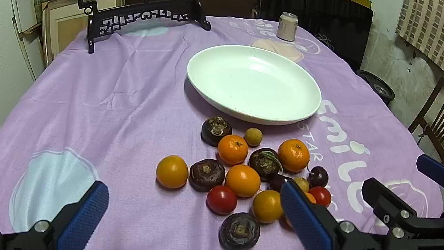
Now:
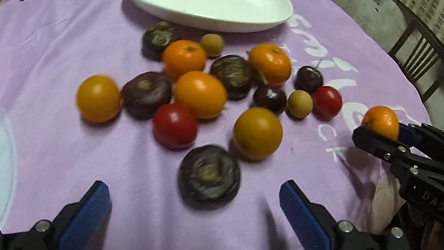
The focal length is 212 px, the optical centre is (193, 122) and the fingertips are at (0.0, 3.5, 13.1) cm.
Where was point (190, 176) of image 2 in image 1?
[228, 231]
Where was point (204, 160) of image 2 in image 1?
[238, 222]
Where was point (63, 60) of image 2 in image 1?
[139, 134]
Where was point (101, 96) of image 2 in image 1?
[176, 172]
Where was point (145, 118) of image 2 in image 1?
[202, 191]
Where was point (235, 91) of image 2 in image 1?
[265, 177]
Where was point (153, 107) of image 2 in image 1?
[210, 186]
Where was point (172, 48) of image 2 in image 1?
[225, 140]
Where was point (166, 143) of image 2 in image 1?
[215, 210]
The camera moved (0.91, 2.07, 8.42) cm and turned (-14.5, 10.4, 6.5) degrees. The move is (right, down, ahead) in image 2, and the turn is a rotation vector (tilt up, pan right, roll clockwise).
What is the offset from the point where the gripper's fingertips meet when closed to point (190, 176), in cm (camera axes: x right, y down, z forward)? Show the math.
Match in image 1: (228, 231)
Lens distortion: too large to triangulate
Estimated depth: about 12.3 cm
Right of the camera = (x - centre x) * depth / focal length = (190 - 193) * 12.3 / 212 = -0.2 cm
Down from the camera = (y - centre y) * depth / focal length = (176 - 122) * 12.3 / 212 = 3.1 cm
Offset = (right, down, depth) - fingertips = (-0.2, 3.1, 12.3) - (0.0, 3.5, 13.1) = (-0.2, -0.4, -0.8) cm
Between the fingers? yes
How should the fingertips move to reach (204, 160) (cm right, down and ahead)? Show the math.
Match in image 1: (238, 222)
Lens distortion: too large to triangulate
Estimated depth: about 12.8 cm
Right of the camera = (x - centre x) * depth / focal length = (204 - 193) * 12.8 / 212 = 0.7 cm
Down from the camera = (y - centre y) * depth / focal length = (160 - 122) * 12.8 / 212 = 2.3 cm
Offset = (right, down, depth) - fingertips = (0.7, 2.3, 12.8) - (0.0, 3.5, 13.1) = (0.7, -1.2, -0.3) cm
Between the fingers? maybe
